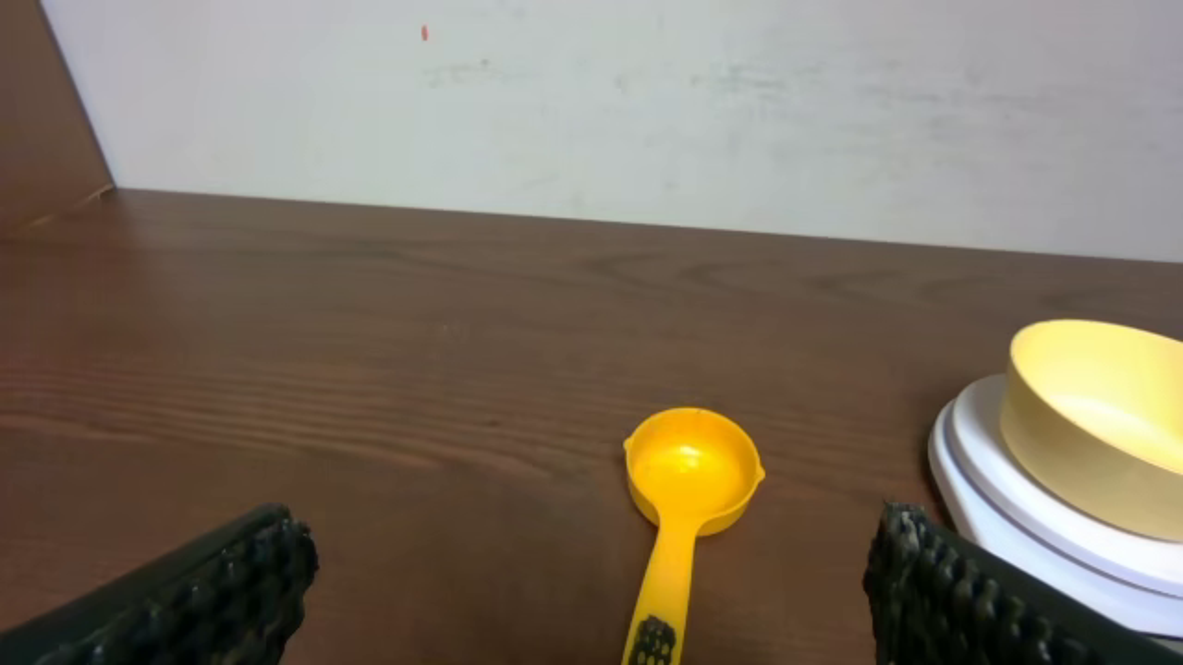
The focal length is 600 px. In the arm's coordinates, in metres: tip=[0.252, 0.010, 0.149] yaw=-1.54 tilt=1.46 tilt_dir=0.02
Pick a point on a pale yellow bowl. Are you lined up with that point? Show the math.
Pale yellow bowl: pixel (1095, 372)
Spot straight below the gripper: below the picture
Offset right in the picture: about 0.269 m
Offset up in the picture: about 0.191 m
Picture right, in the arm's axes = (cos(yaw), sin(yaw)) = (cos(-1.54), sin(-1.54)) = (0.031, -1.000)
Picture up, in the arm's axes = (-sin(yaw), cos(yaw)) = (1.000, 0.031)
Move = offset right * picture right + offset up * picture up = 0.269 * (0.031, -1.000) + 0.191 * (1.000, 0.031) = (0.199, -0.263) m
Target = tip + move = (0.252, 0.010) + (0.199, -0.263) = (0.451, -0.253) m
Distance to move = sqrt(0.199^2 + (-0.263)^2) = 0.330 m
Lined up (within 0.02 m)? 0.330 >= 0.02, so no
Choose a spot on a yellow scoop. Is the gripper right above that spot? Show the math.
Yellow scoop: pixel (695, 471)
Spot straight below the gripper: below the picture
Offset right in the picture: about 0.060 m
Offset up in the picture: about 0.163 m
Picture right, in the arm's axes = (cos(yaw), sin(yaw)) = (cos(-1.54), sin(-1.54)) = (0.031, -1.000)
Picture up, in the arm's axes = (-sin(yaw), cos(yaw)) = (1.000, 0.031)
Move = offset right * picture right + offset up * picture up = 0.060 * (0.031, -1.000) + 0.163 * (1.000, 0.031) = (0.165, -0.055) m
Target = tip + move = (0.252, 0.010) + (0.165, -0.055) = (0.417, -0.045) m
Distance to move = sqrt(0.165^2 + (-0.055)^2) = 0.174 m
Lined up (within 0.02 m)? 0.174 >= 0.02, so no
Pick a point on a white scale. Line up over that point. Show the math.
White scale: pixel (1115, 569)
Spot straight below the gripper: below the picture
Offset right in the picture: about 0.226 m
Offset up in the picture: about 0.095 m
Picture right, in the arm's axes = (cos(yaw), sin(yaw)) = (cos(-1.54), sin(-1.54)) = (0.031, -1.000)
Picture up, in the arm's axes = (-sin(yaw), cos(yaw)) = (1.000, 0.031)
Move = offset right * picture right + offset up * picture up = 0.226 * (0.031, -1.000) + 0.095 * (1.000, 0.031) = (0.102, -0.223) m
Target = tip + move = (0.252, 0.010) + (0.102, -0.223) = (0.354, -0.213) m
Distance to move = sqrt(0.102^2 + (-0.223)^2) = 0.245 m
Lined up to begin with (within 0.02 m)? 0.245 >= 0.02, so no
